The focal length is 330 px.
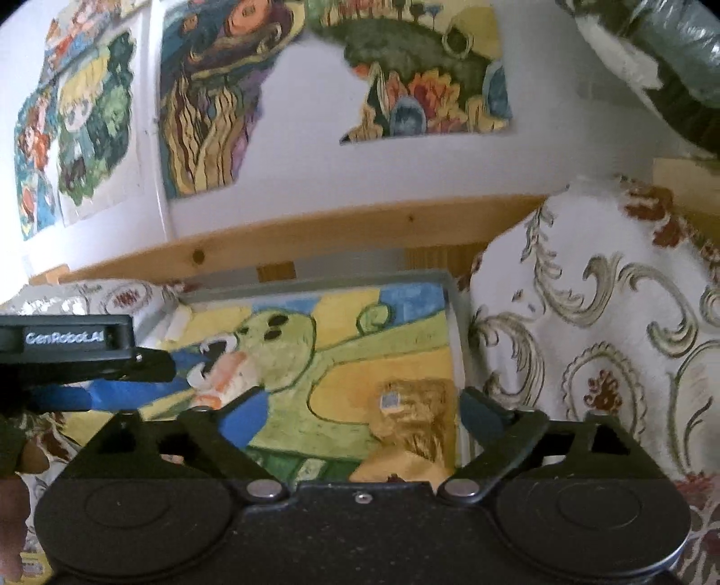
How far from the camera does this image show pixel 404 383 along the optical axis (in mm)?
242

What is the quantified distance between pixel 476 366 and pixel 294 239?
268 mm

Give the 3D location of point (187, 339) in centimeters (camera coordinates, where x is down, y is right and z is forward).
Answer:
(3.5, -21.3, 36.4)

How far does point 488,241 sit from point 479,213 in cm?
3.6

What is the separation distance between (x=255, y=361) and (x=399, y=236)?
0.697 feet

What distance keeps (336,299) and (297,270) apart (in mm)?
83

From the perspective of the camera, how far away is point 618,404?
0.488 ft

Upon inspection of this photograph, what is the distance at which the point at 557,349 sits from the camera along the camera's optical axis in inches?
8.13

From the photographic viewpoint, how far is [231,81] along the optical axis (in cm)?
37.9

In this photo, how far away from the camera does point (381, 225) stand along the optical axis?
382 millimetres

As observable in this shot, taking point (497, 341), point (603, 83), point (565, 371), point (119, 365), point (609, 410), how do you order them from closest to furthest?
point (119, 365)
point (609, 410)
point (565, 371)
point (497, 341)
point (603, 83)

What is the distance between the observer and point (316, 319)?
1.140ft

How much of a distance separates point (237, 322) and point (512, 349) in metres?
0.292

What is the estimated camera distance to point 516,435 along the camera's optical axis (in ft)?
0.246

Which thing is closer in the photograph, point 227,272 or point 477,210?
point 477,210

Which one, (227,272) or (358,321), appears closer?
(358,321)

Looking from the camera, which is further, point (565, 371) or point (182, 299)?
point (182, 299)

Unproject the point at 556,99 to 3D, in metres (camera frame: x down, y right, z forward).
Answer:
(-0.302, 0.276, 0.352)

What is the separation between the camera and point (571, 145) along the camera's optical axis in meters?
0.375

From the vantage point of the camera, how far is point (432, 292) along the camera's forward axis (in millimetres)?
335

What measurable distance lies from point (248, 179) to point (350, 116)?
0.169 metres

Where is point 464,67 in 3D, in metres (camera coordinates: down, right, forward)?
(-0.329, 0.135, 0.354)

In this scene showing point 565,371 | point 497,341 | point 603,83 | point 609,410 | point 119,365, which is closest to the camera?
point 119,365
